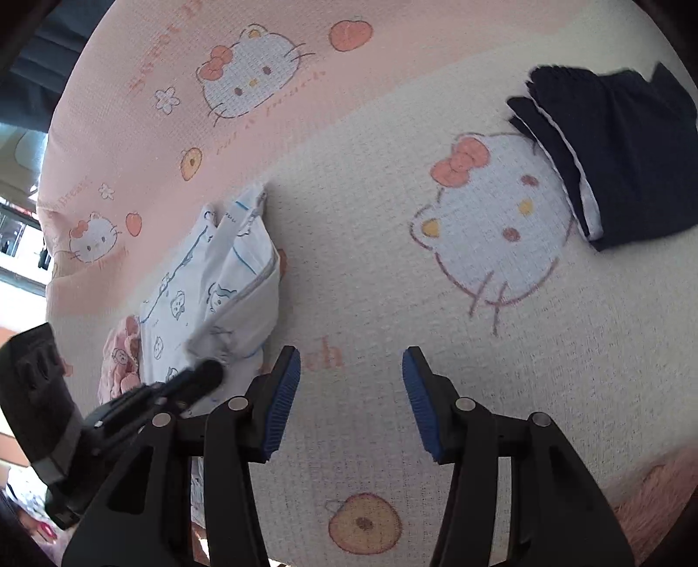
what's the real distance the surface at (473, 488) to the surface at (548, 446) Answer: Approx. 1.2 inches.
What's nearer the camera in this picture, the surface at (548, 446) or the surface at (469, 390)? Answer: The surface at (548, 446).
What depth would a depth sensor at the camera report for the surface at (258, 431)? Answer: Approx. 2.7 inches.
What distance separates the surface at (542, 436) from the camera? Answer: Approx. 2.2 inches.
